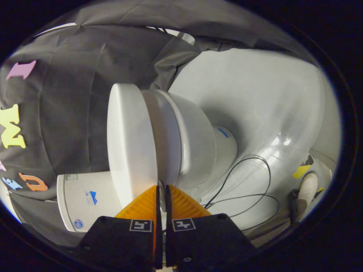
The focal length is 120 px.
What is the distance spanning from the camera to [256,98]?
0.381m

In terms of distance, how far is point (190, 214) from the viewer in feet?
0.265

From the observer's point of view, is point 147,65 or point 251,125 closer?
point 251,125

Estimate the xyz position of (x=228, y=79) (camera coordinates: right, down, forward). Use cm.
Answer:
(22.3, -28.6, 46.5)

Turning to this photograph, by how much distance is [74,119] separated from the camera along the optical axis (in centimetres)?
60.7

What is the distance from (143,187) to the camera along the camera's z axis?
0.122 m

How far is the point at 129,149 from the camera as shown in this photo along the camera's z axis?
4.46 inches

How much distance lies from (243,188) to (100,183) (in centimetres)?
60.7

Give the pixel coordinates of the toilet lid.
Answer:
(130, 140)

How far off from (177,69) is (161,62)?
121mm

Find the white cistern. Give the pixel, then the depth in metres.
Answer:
[87,200], 0.311 metres

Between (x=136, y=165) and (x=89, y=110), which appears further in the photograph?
(x=89, y=110)

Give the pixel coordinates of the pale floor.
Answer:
[264,102]

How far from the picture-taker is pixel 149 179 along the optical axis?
12.2cm

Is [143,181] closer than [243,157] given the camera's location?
Yes

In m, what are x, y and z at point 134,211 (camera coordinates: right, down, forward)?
(-0.038, 0.076, 0.080)

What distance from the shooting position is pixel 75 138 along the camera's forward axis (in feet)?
2.239

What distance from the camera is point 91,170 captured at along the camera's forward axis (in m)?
0.928

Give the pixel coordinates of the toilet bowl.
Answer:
(196, 140)

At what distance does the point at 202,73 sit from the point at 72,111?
34.95 inches

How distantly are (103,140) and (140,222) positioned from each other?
1.031 m
